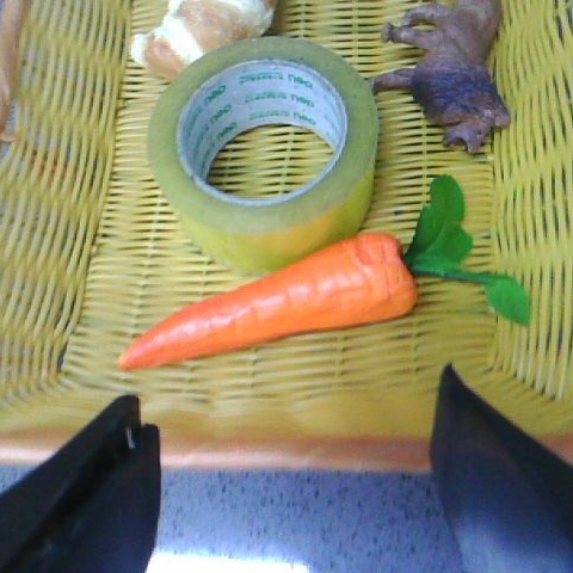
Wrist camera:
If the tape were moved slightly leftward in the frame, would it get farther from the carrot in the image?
Yes.
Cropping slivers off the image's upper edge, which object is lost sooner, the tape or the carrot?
The tape.
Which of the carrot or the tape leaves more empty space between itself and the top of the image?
The carrot.
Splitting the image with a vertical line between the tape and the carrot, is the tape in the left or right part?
Left.
